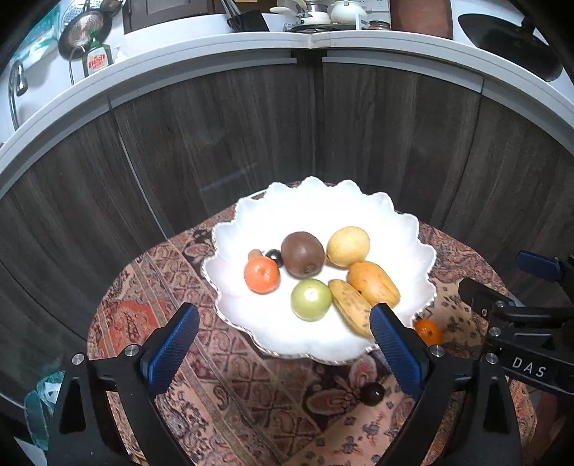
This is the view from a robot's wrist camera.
**Looking at this photo, what's the depth of the point at (322, 306)? Reply in plain English.**
The depth is 0.23 m.

**Check whether the distance from the camera to the point at (361, 104) exceeds 0.19 m.**
yes

**If I'm looking through this camera, how far away is the point at (173, 110)? Reply in plain English.**
Estimated at 0.31 m.

**Which one's nearer, the point at (384, 213) or the point at (367, 297)? Reply in plain English.**
That's the point at (367, 297).

**Give an estimate of the distance between the point at (384, 213) and the point at (322, 306). Reply in plain English.**
The distance is about 0.18 m.

**Please tell me whether the point at (436, 100) or the point at (219, 132) is farther from the camera. Reply in plain English.**
It would be the point at (219, 132).

**If you measured straight from the point at (361, 104) to the point at (436, 100) with a ruler, what would you get? Reply in plain English.**
That's roughly 0.17 m.

**Next, the distance between the point at (367, 297) and the point at (219, 132). Reply in plain English.**
approx 0.40 m

